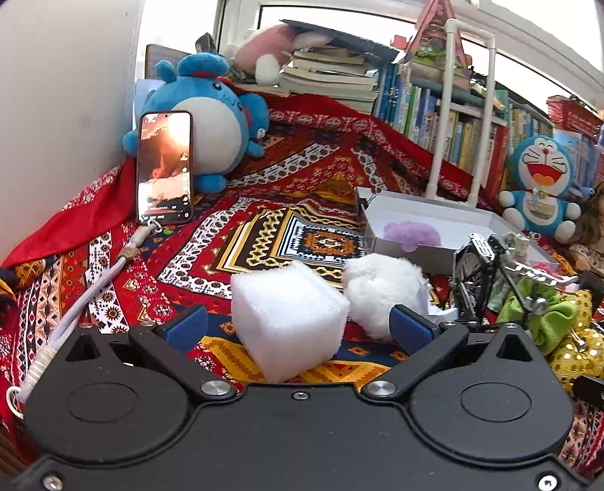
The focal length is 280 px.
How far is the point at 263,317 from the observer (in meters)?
0.15

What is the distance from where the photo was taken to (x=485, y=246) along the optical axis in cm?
19.4

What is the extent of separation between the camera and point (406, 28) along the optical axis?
1.967ft

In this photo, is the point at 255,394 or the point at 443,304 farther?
the point at 443,304

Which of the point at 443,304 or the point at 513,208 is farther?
the point at 513,208

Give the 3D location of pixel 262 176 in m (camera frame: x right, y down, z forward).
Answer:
(-0.074, -0.122, 0.539)

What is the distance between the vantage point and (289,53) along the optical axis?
48.4cm

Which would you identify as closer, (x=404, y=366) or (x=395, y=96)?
(x=404, y=366)

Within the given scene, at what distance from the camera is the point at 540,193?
17.57 inches

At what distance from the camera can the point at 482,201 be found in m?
0.56

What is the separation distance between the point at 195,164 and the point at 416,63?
51.8 cm

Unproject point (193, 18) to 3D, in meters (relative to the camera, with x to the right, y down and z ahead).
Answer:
(-0.251, -0.518, 0.476)

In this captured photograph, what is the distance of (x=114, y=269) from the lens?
0.705 ft

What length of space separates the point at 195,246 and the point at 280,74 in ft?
1.26

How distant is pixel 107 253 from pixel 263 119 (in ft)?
1.18

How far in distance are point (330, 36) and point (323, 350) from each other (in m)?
0.54

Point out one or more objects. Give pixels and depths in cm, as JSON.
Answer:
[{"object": "patterned cloth", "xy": [264, 227], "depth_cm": 34.2}, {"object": "white puff", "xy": [381, 291], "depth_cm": 20.0}, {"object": "purple tuft", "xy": [412, 234], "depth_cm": 30.7}, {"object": "toy bike", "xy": [487, 280], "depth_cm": 17.6}, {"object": "white cube", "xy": [289, 321], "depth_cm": 14.8}, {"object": "tray", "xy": [434, 217], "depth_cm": 47.8}]

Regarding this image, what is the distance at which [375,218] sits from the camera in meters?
0.44
